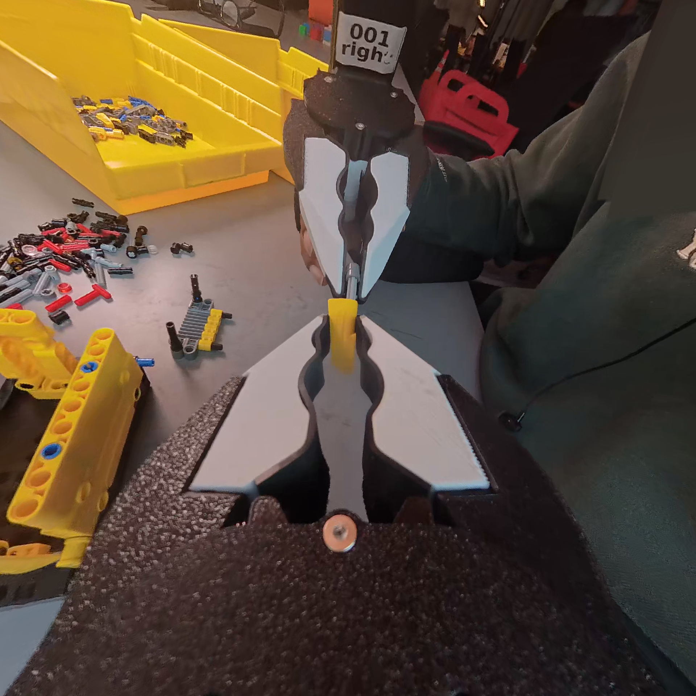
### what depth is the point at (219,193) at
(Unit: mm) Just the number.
348

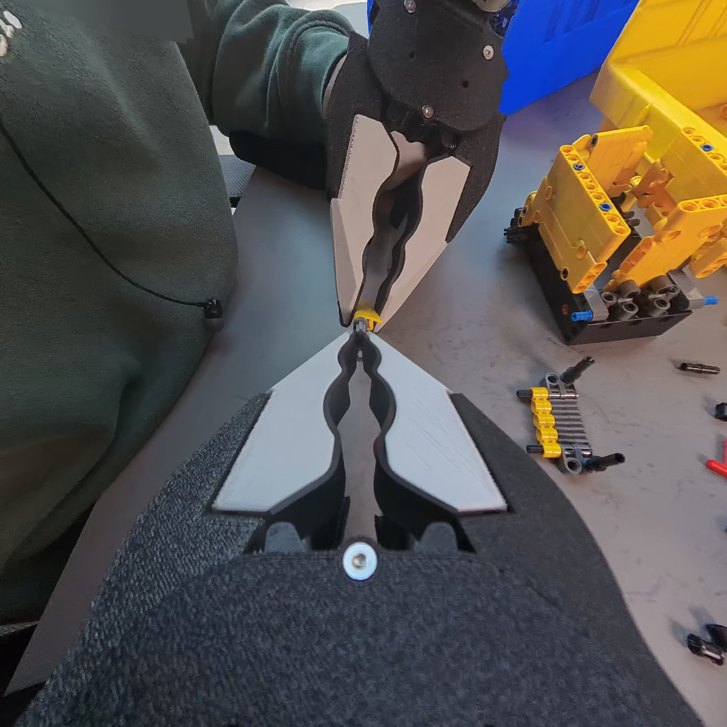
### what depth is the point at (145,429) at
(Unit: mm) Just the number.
190

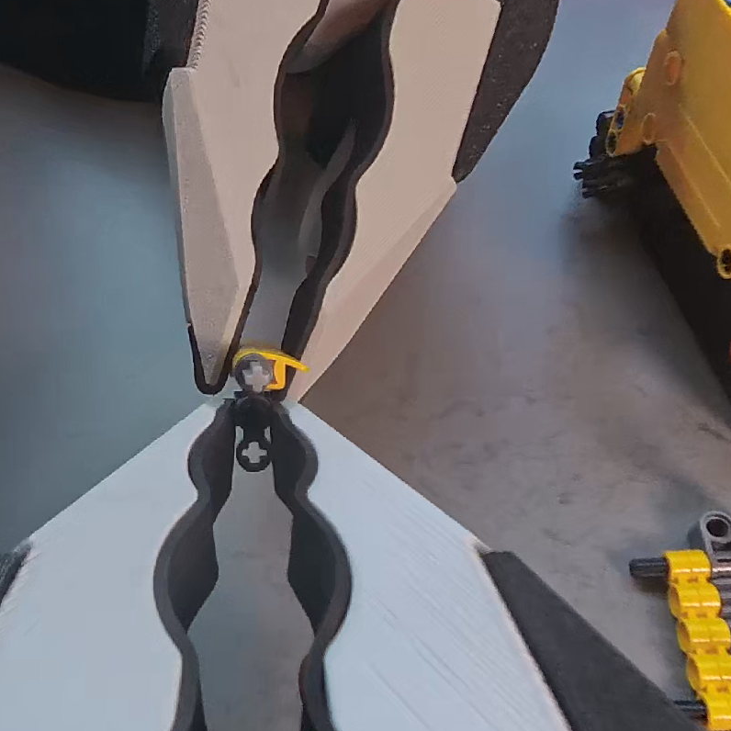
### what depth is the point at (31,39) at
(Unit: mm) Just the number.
306

